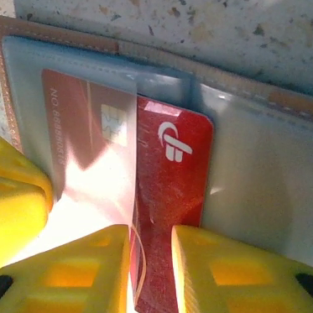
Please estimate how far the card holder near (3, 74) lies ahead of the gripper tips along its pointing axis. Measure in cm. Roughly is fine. 4 cm
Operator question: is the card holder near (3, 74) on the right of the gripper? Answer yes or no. no
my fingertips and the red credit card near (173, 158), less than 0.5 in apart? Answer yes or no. no
